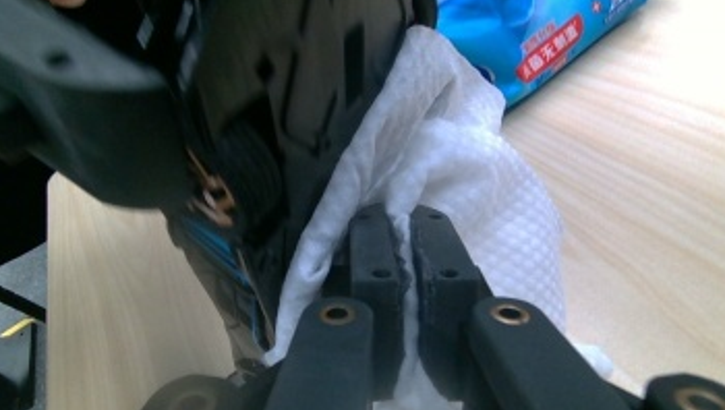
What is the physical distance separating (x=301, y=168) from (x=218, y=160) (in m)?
0.026

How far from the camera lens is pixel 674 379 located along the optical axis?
57 mm

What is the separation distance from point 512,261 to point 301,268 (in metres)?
0.061

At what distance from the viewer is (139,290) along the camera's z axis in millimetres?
278

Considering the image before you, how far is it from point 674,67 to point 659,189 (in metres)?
0.098

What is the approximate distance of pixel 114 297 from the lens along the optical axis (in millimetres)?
282

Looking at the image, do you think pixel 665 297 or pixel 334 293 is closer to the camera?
pixel 334 293

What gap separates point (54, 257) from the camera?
0.334 metres

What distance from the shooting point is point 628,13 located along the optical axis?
0.300 meters

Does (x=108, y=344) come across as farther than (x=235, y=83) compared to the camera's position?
Yes

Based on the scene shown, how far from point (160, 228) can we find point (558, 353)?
306mm

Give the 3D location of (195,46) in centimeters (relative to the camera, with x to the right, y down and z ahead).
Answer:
(-2.8, -2.6, 7.4)

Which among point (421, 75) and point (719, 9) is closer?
point (421, 75)

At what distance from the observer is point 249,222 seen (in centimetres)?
10.1

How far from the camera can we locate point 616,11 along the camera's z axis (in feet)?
0.950

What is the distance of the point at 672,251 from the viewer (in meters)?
0.189

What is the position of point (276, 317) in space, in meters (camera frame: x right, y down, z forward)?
(-0.020, 0.026, 0.102)
